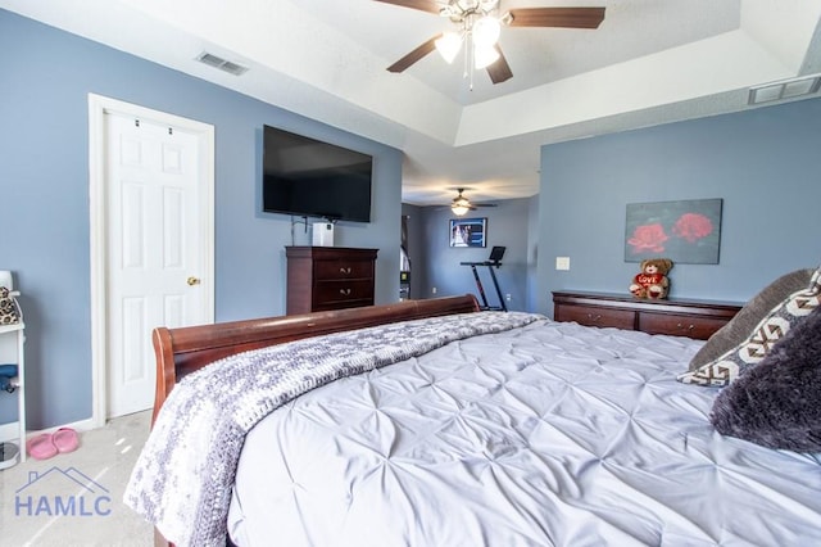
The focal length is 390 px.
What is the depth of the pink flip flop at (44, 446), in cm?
212.3
